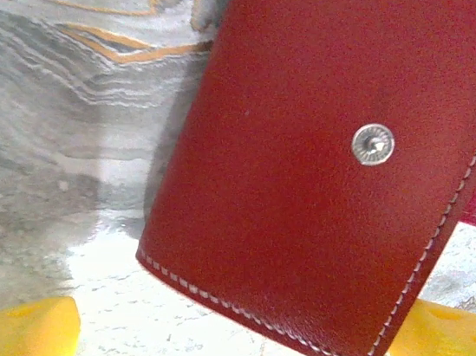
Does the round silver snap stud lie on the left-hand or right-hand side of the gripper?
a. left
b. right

b.

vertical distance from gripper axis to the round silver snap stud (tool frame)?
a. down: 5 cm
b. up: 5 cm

b.

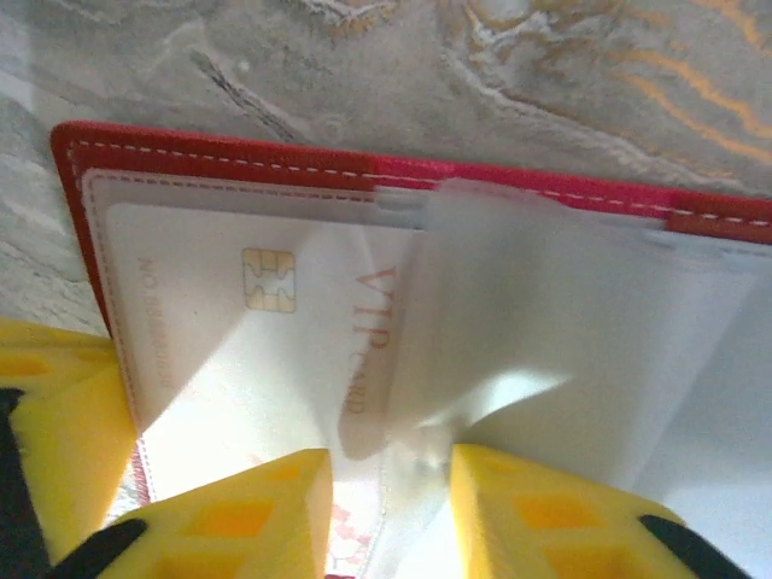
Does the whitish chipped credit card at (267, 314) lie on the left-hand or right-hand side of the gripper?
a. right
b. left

b.

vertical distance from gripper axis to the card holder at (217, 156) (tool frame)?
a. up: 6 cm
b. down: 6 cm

a.

